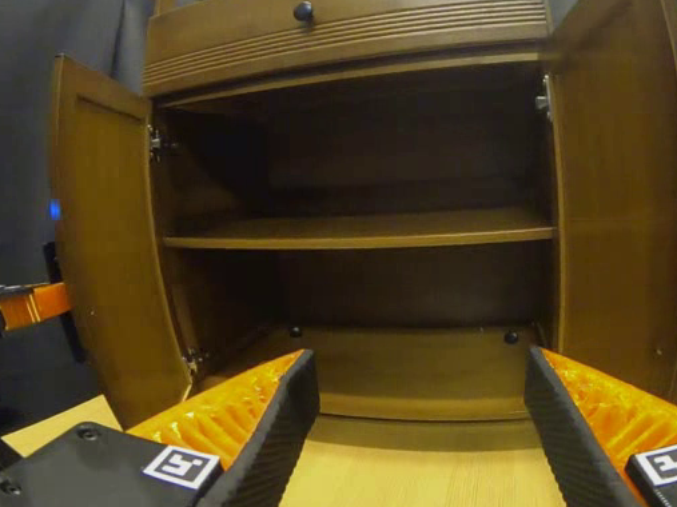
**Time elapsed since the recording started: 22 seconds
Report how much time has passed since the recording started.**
22 seconds

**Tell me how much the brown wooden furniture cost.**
Can't tell from the photo.

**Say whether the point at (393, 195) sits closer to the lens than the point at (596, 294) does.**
No.

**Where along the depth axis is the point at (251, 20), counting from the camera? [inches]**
18.7 in.

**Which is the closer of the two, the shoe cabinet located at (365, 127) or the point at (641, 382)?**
The point at (641, 382).

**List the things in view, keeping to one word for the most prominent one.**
Cabinet

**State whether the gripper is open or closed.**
The gripper is open.

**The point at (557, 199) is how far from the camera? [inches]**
16.2 in.

